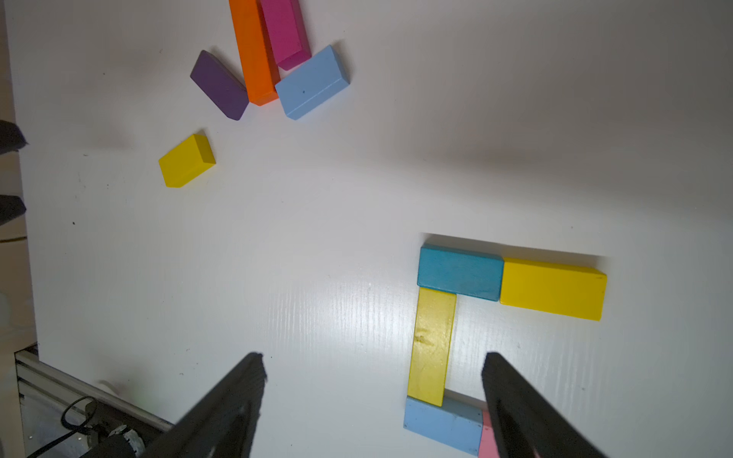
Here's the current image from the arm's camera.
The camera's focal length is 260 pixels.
[INFO] L/R of the pink block seen at <283, 18> w.r.t. gripper: Left.
[INFO] the yellow block seen at <436, 302> lateral displacement from the fingertips: Right 2.0 inches.
[INFO] gripper approach offset of the pink block seen at <283, 18>: 8.3 inches.
